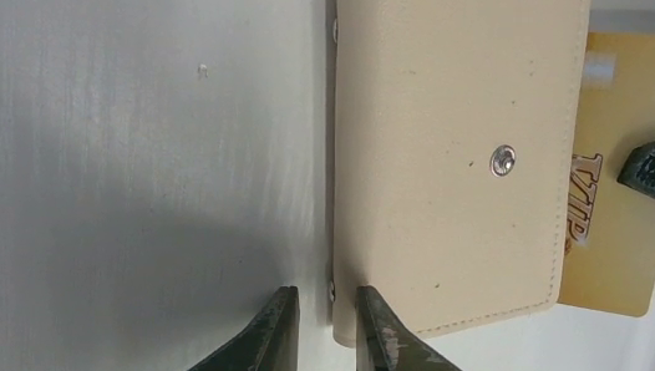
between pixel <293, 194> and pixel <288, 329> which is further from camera pixel <293, 194>
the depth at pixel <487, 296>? 17 centimeters
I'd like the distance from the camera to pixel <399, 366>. 9 centimeters
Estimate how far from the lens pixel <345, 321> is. 15 centimeters
